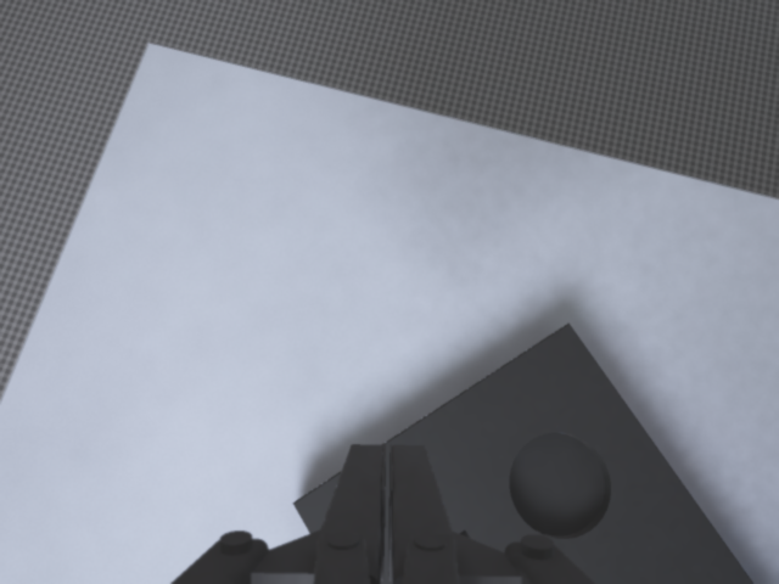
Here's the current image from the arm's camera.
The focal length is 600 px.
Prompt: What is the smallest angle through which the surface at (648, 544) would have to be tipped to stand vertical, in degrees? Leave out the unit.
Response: 90

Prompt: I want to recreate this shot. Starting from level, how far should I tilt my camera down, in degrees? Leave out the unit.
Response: 77

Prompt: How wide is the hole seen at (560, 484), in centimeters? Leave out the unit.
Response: 4

